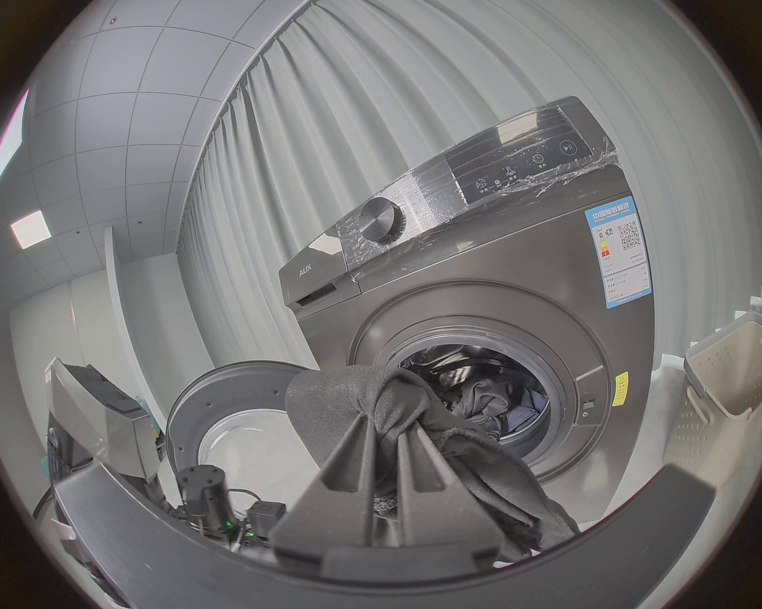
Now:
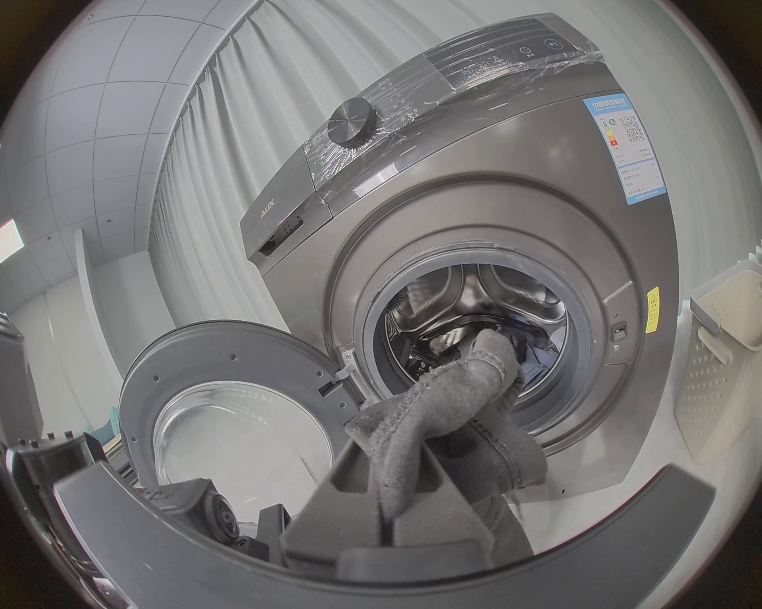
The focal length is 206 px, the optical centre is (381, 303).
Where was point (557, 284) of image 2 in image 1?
[534, 366]
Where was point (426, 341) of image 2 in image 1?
[436, 375]
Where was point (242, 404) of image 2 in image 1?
[280, 428]
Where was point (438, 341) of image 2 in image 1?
[446, 376]
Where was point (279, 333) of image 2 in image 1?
[313, 374]
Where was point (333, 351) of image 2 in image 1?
hidden
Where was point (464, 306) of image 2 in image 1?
[472, 349]
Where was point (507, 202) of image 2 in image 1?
[499, 302]
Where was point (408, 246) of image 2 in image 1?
[419, 323]
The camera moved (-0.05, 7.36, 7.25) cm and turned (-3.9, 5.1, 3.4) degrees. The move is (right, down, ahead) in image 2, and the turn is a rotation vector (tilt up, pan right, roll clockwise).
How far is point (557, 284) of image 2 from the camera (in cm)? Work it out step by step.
Same point in image 1: (534, 366)
Lens distortion: too large to triangulate
Estimated depth ≈ 17.4 cm
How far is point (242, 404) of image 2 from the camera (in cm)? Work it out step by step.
Same point in image 1: (280, 428)
Lens distortion: too large to triangulate
Estimated depth ≈ 24.6 cm
